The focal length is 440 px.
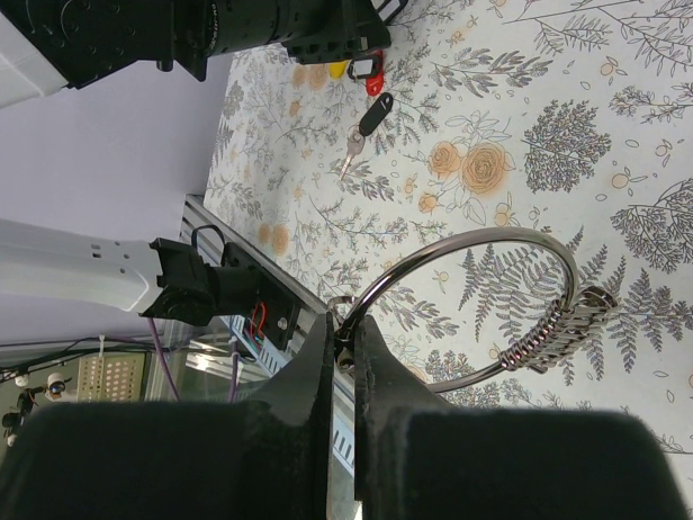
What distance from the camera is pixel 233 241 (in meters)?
0.64

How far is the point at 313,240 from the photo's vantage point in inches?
19.67

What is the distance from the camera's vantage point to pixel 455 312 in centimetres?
35.1

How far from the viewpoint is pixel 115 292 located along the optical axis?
0.43 meters

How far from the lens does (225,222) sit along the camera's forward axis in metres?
0.67

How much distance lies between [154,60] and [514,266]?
0.890ft

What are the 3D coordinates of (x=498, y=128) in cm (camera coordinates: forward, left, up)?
(32.9, -11.4, 9.8)

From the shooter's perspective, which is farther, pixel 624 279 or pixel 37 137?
pixel 37 137

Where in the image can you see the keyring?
[554, 333]

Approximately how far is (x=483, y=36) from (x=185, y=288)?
0.37 m

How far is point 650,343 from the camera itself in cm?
24.8

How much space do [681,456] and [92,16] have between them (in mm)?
397

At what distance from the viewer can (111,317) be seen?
2.589 ft

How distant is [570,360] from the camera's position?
281 mm

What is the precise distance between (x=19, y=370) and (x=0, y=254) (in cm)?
47.6

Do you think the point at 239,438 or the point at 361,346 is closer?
the point at 239,438

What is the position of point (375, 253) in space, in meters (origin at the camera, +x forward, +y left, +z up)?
(0.423, -0.027, 0.006)

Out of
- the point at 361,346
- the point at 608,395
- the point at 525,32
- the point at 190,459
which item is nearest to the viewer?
the point at 190,459
